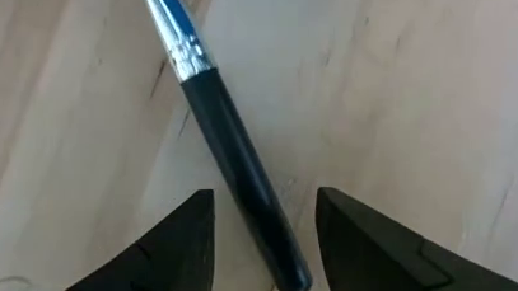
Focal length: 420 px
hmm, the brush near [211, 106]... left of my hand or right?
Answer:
My answer: left.
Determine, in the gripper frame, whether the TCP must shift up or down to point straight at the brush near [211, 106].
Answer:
It's up in the gripper's frame.
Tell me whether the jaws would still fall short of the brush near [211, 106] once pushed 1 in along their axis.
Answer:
No.
